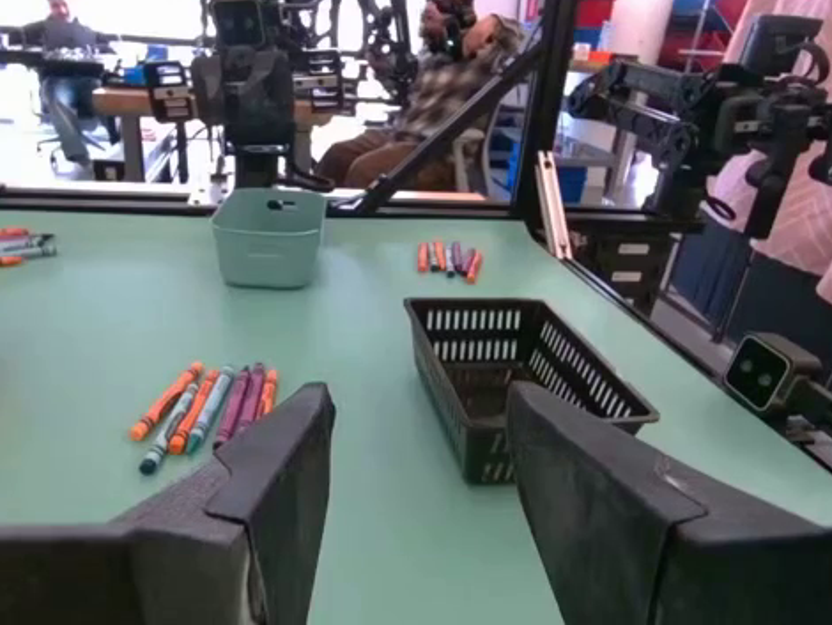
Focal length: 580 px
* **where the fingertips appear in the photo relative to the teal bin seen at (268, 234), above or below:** below
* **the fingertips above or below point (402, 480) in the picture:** above
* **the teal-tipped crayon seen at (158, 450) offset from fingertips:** left: 129 mm, then down: 129 mm, then forward: 181 mm
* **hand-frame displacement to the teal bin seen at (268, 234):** left: 99 mm, then down: 54 mm, then forward: 406 mm
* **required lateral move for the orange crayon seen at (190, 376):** left
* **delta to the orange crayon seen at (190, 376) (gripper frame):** left: 131 mm, then down: 119 mm, then forward: 255 mm
